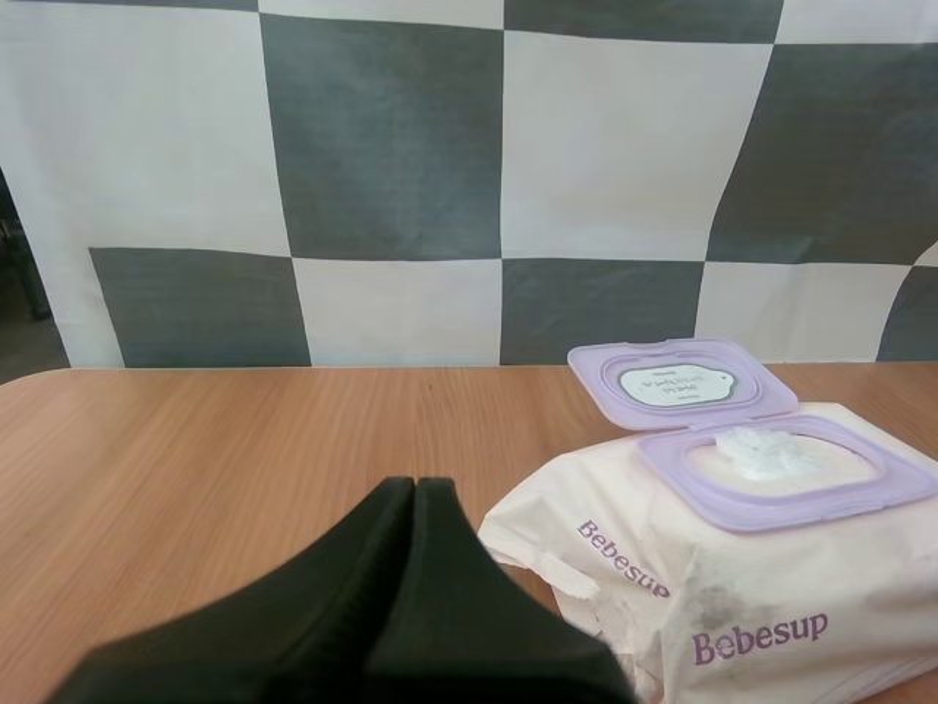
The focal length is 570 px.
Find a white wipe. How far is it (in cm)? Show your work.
Pixel: (762, 448)
Endpoints: (720, 452), (816, 460)
Size in the image = sqrt((816 - 720)**2 + (460 - 452)**2) = 96 px
Real size ~ 4.1 cm
Depth = focal length * real size / size in the image = 570 * 4.1 / 96 = 24.3 cm
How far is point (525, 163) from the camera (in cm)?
39.6
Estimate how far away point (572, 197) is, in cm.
40.8
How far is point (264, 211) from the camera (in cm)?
40.3
